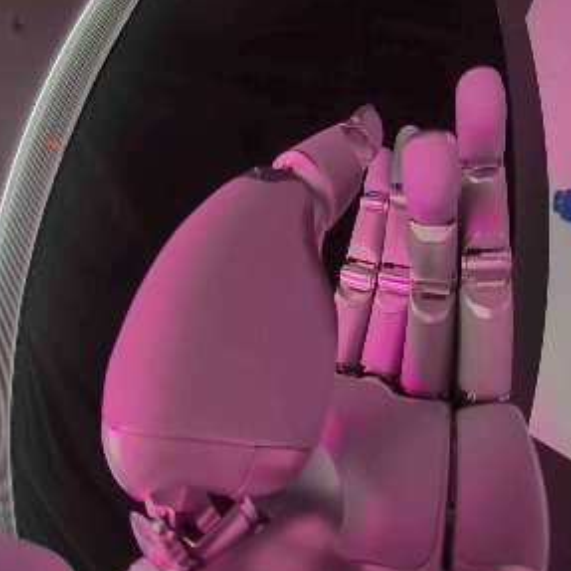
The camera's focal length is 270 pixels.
Of the point at (520, 2) and the point at (138, 199), the more distant from the viewpoint is the point at (138, 199).
The point at (90, 108) has a depth from the camera of 40.1 in.
The camera depth at the point at (168, 178) is 30.1 in.
